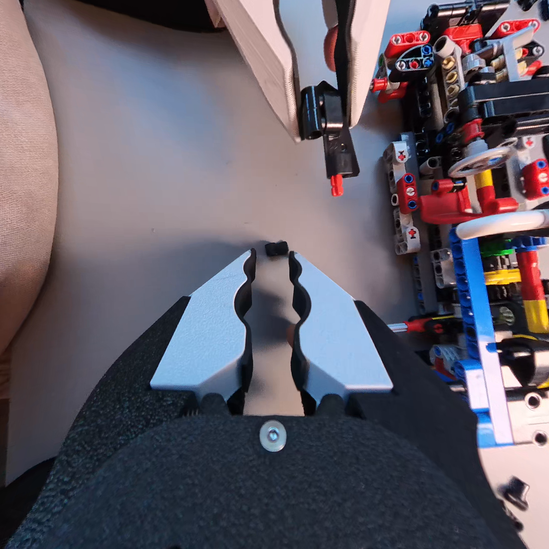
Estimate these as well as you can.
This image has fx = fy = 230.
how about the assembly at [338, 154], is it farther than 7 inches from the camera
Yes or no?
no

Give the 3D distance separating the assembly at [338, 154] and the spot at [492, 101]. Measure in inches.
3.4 inches

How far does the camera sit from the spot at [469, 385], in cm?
10.6 centimetres

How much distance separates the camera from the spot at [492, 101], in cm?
10.9 centimetres

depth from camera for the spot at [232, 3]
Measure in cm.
7.6 centimetres

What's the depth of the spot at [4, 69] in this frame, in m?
0.134 metres

